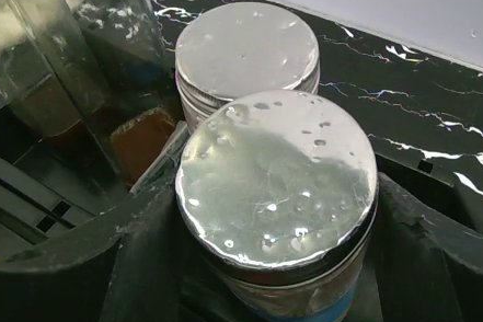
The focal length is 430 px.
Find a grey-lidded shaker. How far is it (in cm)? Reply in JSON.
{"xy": [277, 179], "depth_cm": 11.6}
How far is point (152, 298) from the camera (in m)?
0.096
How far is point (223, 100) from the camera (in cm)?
14.8
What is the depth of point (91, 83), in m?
0.198
